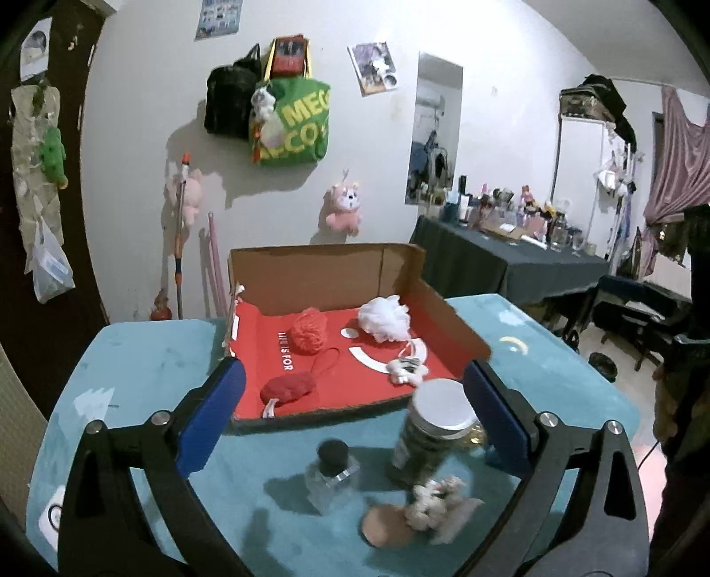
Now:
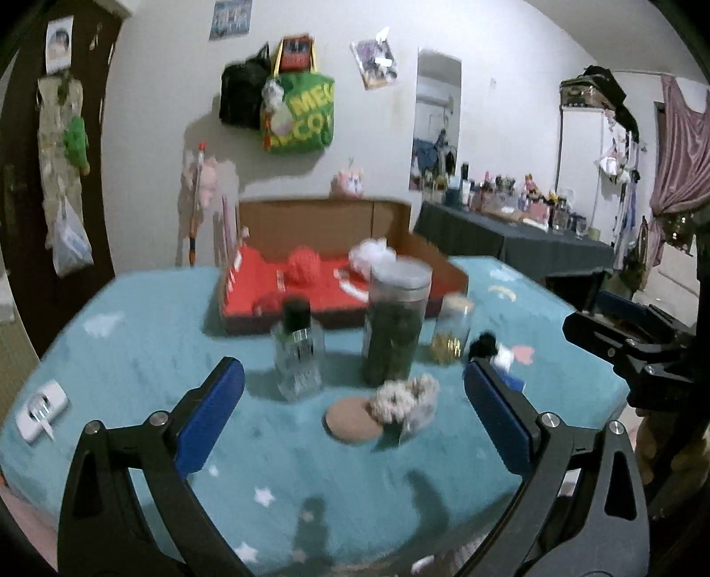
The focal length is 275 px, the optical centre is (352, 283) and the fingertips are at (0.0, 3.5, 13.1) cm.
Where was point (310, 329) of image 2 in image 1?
[348, 469]
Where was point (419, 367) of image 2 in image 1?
[446, 465]
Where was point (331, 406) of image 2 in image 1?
[365, 516]
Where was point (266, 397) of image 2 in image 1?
[299, 511]
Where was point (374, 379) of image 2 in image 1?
[404, 483]
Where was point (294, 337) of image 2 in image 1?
[333, 480]
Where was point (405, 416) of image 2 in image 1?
[439, 525]
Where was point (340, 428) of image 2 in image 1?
[377, 537]
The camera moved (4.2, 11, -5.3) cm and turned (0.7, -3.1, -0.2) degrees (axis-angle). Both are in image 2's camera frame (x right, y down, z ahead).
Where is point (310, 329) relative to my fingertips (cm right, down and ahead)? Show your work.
Match in image 1: (348, 469)
Lens distortion: too large to triangulate
Depth: about 23.6 cm
Right of the camera = (x - centre x) * depth / focal length = (310 - 352) * 23.6 / 275 = -3.6 cm
Down from the camera = (y - centre y) * depth / focal length = (329 - 283) * 23.6 / 275 = 3.9 cm
Offset = (right, down, depth) - fingertips = (-3.6, 3.9, 23.6) - (0.0, 3.5, 13.1) = (-3.6, 0.4, 10.5) cm
Between the fingers? no
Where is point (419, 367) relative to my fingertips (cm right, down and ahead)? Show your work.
Match in image 1: (446, 465)
Lens distortion: too large to triangulate
Depth: about 30.9 cm
Right of the camera: about 7.9 cm
Down from the camera: about 9.9 cm
Offset = (right, down, depth) - fingertips = (7.9, 9.9, 30.9) - (0.0, 3.5, 13.1) = (7.9, 6.4, 17.8) cm
Between the fingers? no
